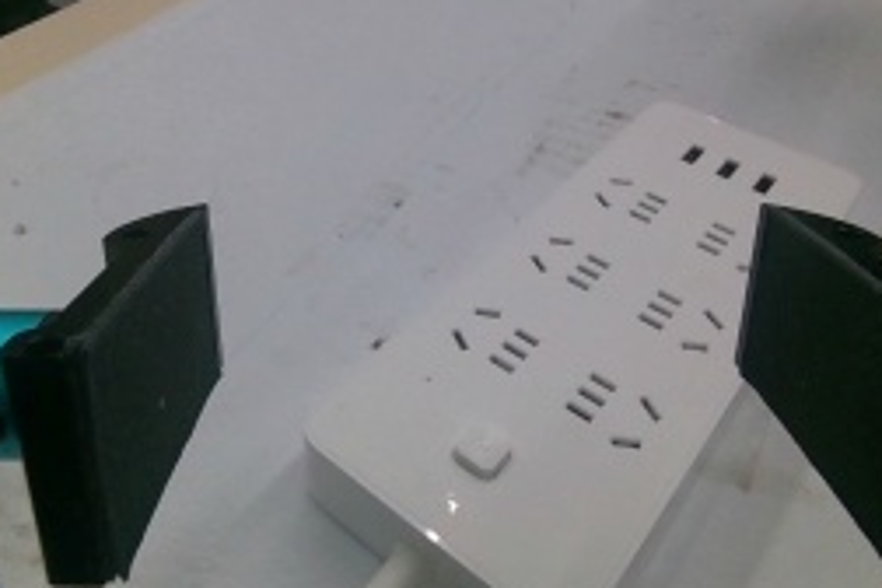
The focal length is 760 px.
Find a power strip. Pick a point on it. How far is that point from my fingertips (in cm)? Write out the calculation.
Where the fingertips would meet: at (478, 295), depth ≈ 11.4 cm
Power strip: at (509, 439), depth ≈ 19.7 cm
Forward = object depth − fingertip depth = 19.7 − 11.4 = 8.3 cm
Right of the fingertips ≈ 1.5 cm
Down from the fingertips ≈ 4.3 cm
Total distance = √(forward² + right² + down²) = √(8.3² + 1.5² + 4.3²) = 9.5 cm
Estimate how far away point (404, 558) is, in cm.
18.3
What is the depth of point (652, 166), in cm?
28.4
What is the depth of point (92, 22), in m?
0.463
